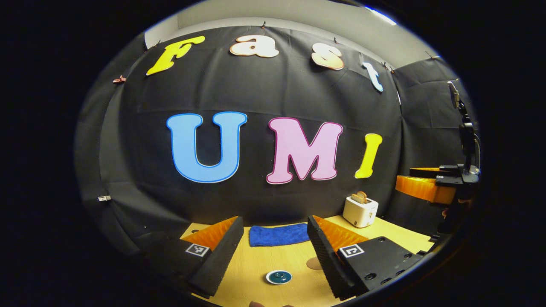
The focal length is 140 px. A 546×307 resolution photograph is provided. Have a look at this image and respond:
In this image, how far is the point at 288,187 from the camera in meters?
0.598

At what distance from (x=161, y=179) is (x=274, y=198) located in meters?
0.533

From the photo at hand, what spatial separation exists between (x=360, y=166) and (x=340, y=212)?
1.211ft

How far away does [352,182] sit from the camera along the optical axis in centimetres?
67.9

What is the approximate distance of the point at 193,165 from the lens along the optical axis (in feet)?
1.526

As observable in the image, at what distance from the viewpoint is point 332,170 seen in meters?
0.618

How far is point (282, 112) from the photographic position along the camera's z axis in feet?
1.757

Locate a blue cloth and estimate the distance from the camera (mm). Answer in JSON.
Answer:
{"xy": [279, 234], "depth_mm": 593}

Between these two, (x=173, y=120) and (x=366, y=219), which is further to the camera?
(x=366, y=219)

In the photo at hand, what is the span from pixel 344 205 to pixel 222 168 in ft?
2.440

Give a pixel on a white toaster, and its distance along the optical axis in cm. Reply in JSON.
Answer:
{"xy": [360, 209], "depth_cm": 57.0}

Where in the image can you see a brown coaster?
[315, 263]

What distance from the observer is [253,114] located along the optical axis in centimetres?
51.1

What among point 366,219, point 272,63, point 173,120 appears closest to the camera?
point 173,120

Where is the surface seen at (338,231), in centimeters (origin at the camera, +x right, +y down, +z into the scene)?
(5.6, 7.6, 9.7)

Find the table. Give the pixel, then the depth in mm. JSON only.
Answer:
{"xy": [260, 259], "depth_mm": 401}

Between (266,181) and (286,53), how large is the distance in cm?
70.8

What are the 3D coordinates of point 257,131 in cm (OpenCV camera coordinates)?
(-7.2, -10.7, 52.4)

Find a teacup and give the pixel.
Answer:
[279,277]

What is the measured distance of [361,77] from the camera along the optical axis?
57.0 centimetres

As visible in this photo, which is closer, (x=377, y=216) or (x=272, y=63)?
(x=272, y=63)

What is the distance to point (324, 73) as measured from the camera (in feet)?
1.796
